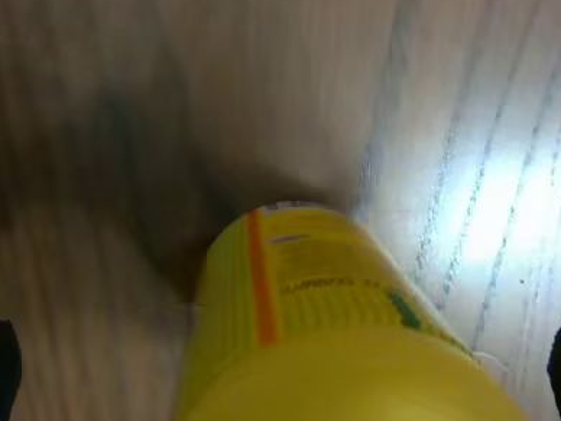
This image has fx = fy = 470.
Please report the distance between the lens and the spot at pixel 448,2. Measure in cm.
12.6 cm.
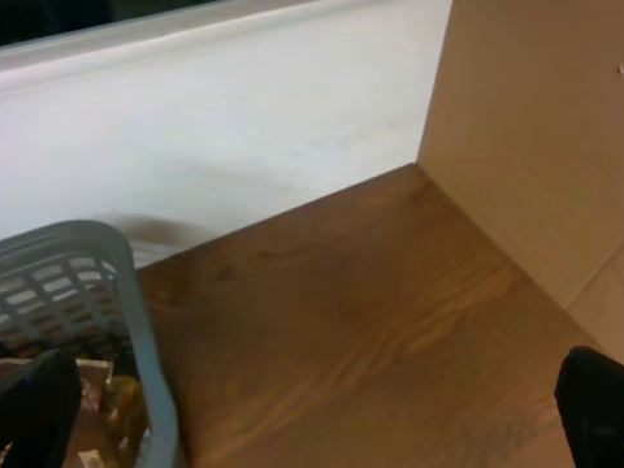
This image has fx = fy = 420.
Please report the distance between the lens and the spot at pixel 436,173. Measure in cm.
85.7 cm.
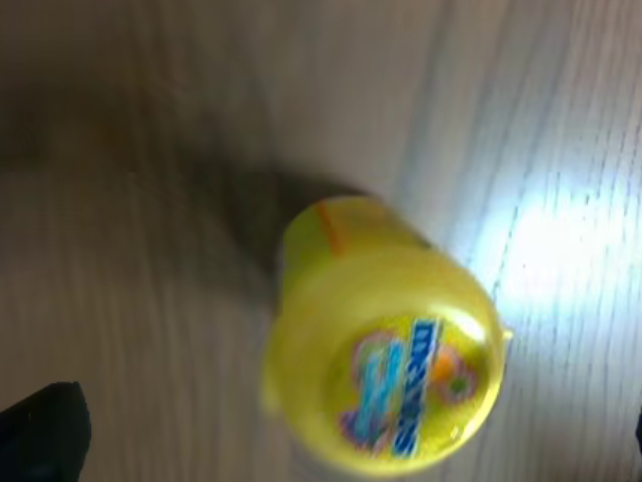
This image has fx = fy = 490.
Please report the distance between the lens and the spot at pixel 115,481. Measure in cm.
21.4 cm.
